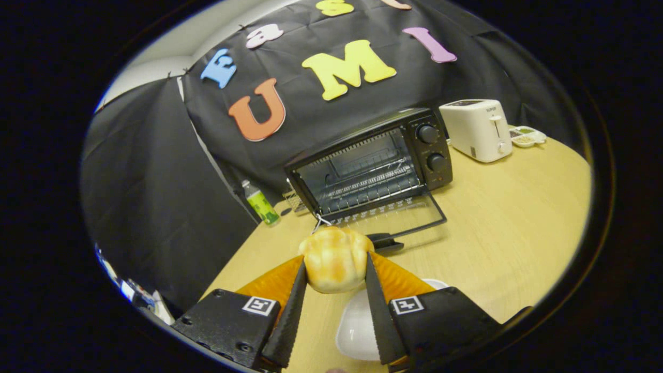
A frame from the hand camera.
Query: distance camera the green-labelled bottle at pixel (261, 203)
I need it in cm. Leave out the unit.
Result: 55.6
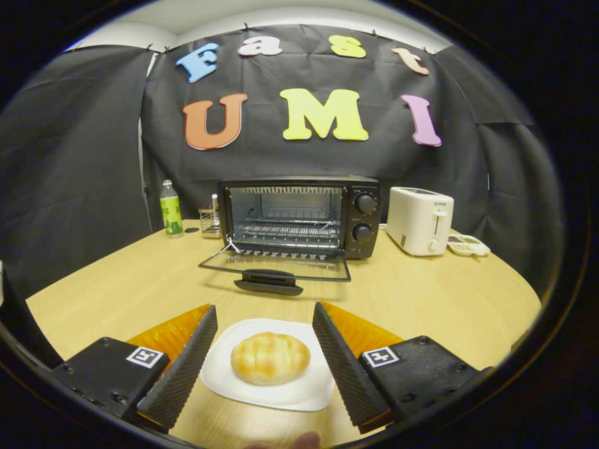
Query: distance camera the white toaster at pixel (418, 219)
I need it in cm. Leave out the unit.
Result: 40.1
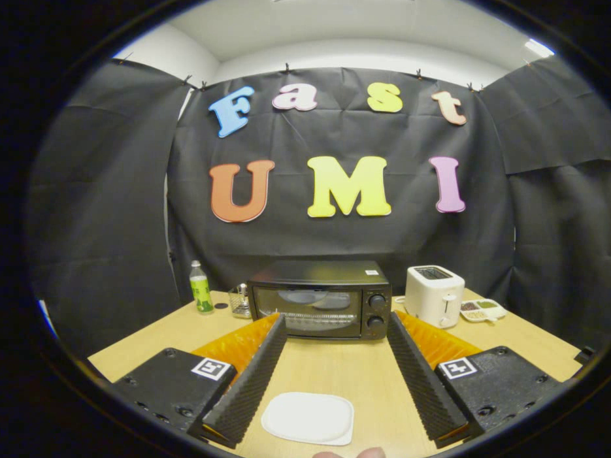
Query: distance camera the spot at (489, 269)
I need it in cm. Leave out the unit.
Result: 72.6
